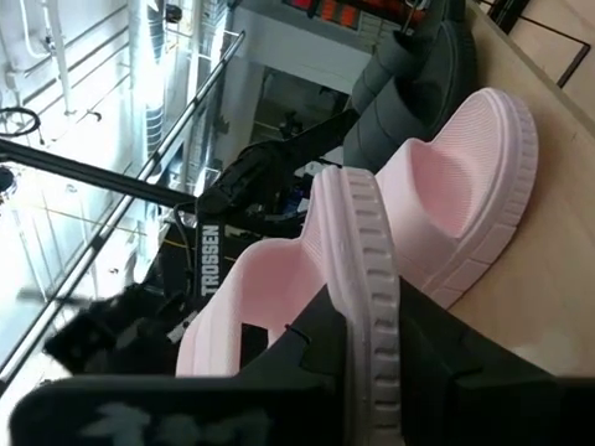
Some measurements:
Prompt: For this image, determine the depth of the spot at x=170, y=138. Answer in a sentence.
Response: The picture puts the spot at x=170, y=138 at a depth of 4.81 meters.

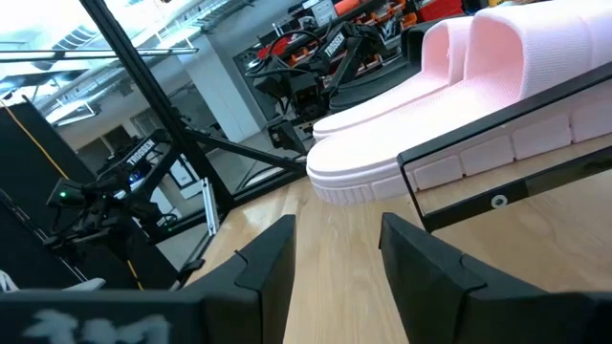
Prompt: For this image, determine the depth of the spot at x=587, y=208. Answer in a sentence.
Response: The picture puts the spot at x=587, y=208 at a depth of 0.30 meters.

